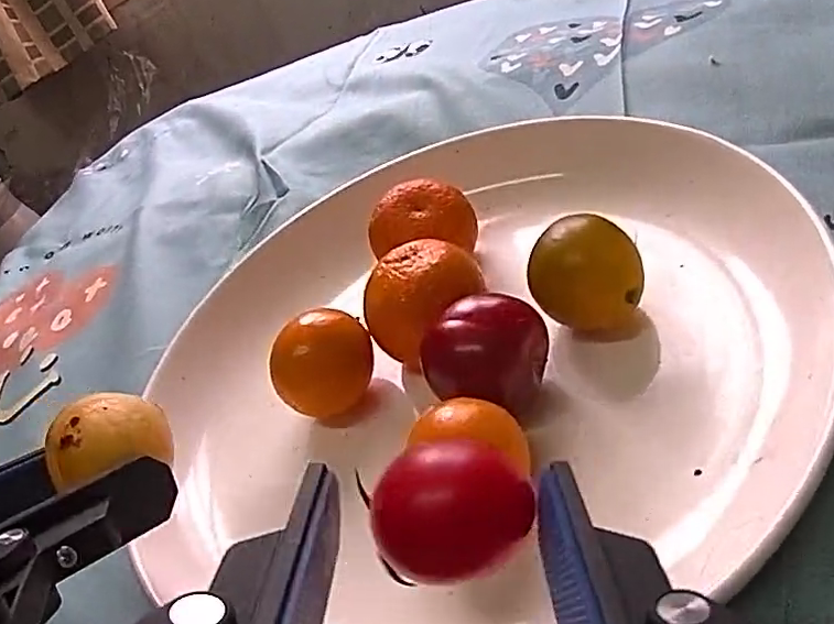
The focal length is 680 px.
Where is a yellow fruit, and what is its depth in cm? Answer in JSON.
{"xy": [95, 436], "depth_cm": 15.5}
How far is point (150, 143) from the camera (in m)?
0.654
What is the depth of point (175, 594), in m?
0.180
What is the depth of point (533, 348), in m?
0.203
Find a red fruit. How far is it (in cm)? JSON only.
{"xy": [450, 505], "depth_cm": 11.2}
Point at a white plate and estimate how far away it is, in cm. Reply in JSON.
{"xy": [694, 430], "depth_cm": 18.5}
